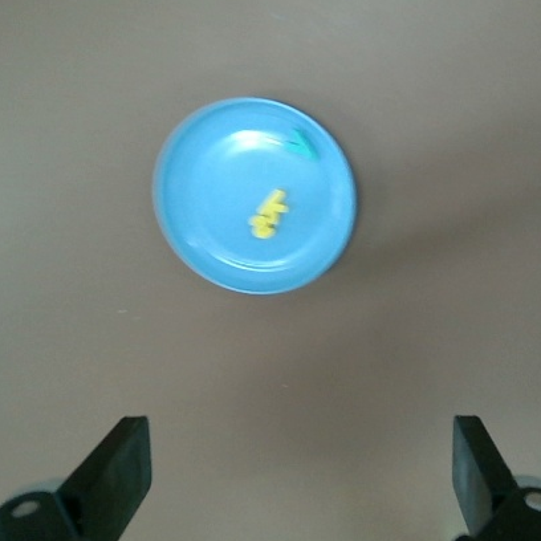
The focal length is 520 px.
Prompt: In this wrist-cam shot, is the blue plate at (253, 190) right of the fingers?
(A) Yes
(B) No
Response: (B)

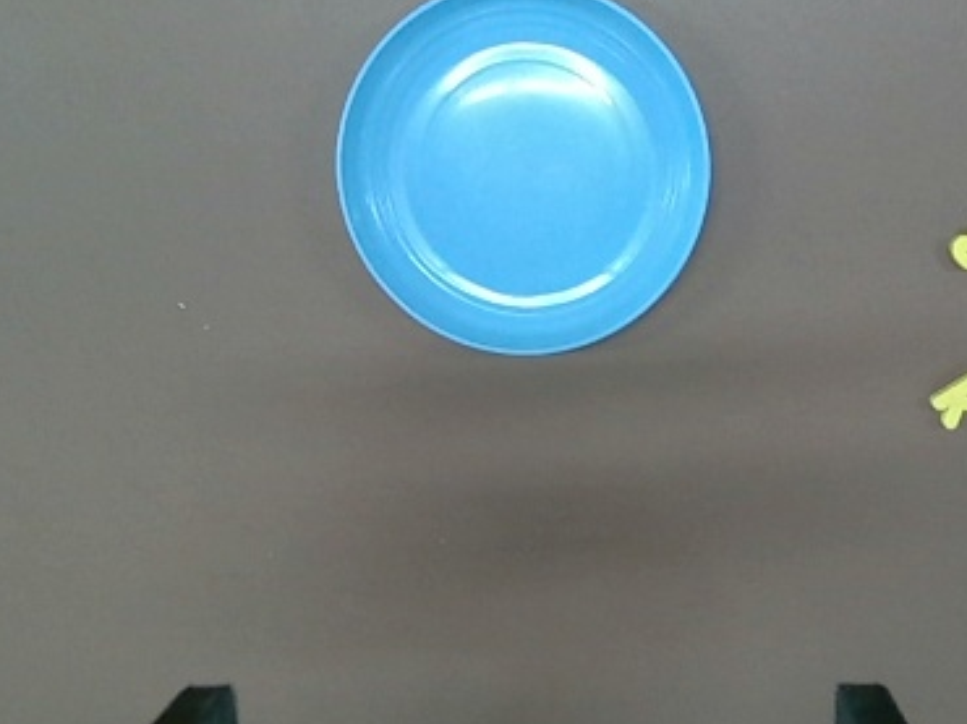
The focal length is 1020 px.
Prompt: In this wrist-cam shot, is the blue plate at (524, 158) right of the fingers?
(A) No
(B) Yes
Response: (A)

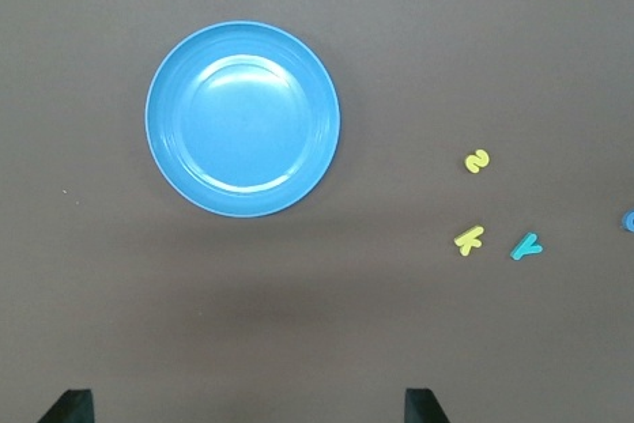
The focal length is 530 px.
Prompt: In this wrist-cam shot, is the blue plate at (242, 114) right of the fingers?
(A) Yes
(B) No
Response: (B)

